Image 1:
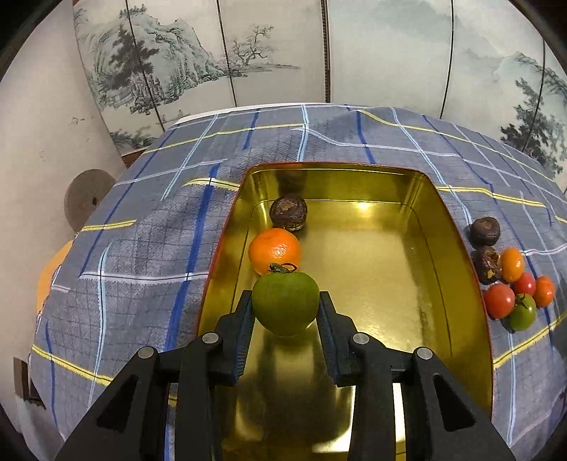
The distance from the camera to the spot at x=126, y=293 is 17.0cm.
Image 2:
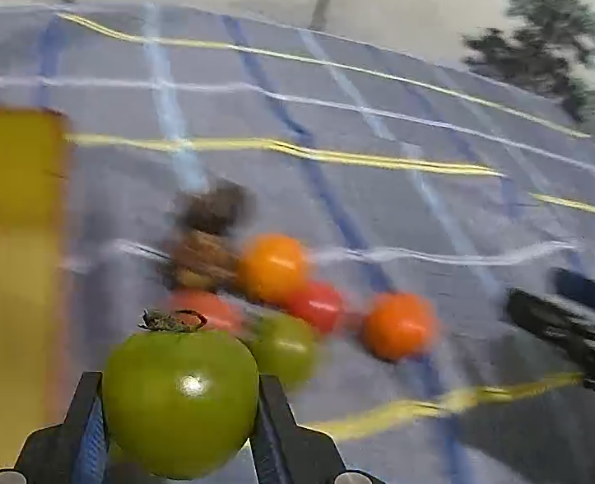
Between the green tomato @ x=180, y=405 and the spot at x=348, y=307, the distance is 19.6cm.
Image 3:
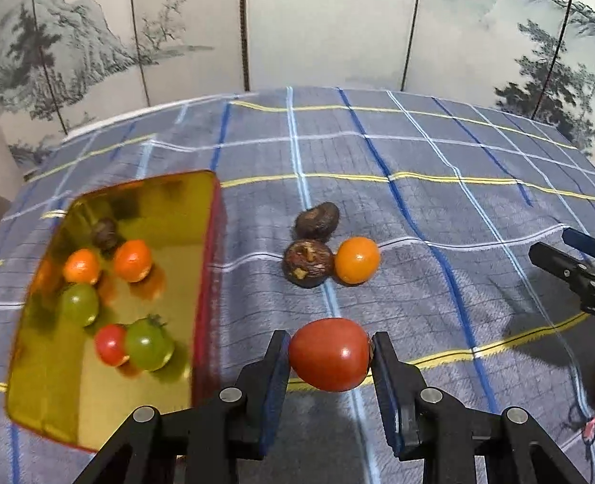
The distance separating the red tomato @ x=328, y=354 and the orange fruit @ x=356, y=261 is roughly 12.1cm.
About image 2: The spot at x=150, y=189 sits 30.3cm from the camera.
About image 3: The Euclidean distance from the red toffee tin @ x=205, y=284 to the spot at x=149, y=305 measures 8.2cm.
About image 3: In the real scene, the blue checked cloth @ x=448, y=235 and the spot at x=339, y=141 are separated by 20.1cm, point to point.
